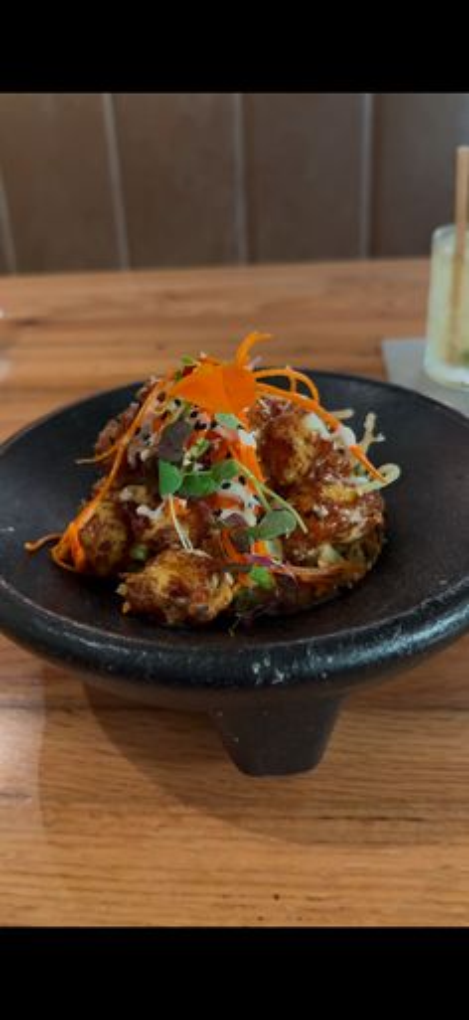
- Tell me the distance between the camera and the fried cauliflower floret at x=179, y=589. (in inches)
- 21.5 in
- Give the depth of the food pile at x=229, y=498 relative to the camera. (in inches)
- 22.5 in
- I need the length of the food pile at x=229, y=498. (in inches)
- 5.8 in
- If you measured the fried cauliflower floret at x=179, y=589 with a tape, what would you get along its longest side? (in inches)
- 1.6 in
